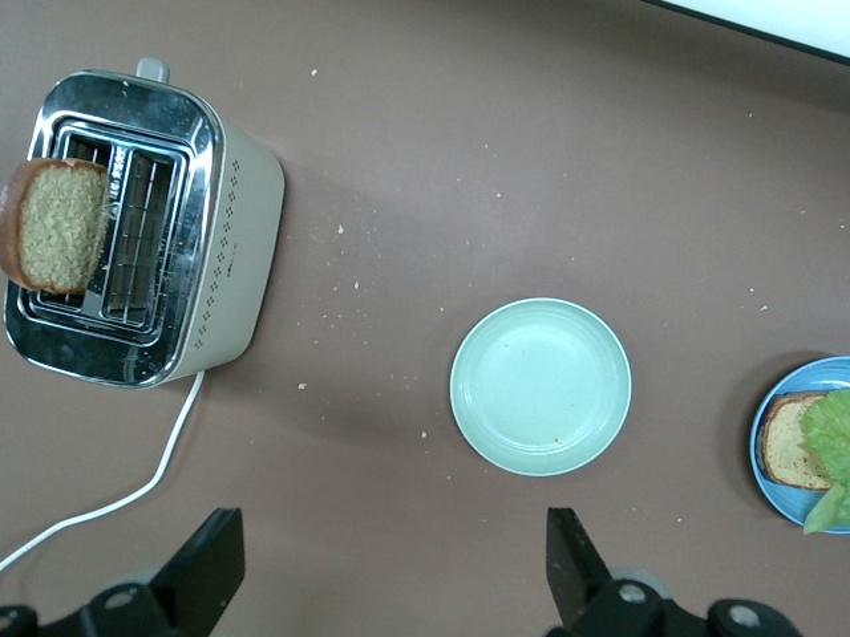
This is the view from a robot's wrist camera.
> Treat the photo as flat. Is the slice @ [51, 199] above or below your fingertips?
Above.
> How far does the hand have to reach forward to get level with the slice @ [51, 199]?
0.229 metres.
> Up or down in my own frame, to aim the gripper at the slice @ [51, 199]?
Up.
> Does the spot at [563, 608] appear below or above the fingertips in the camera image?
Below.
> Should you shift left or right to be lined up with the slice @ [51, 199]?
Left.
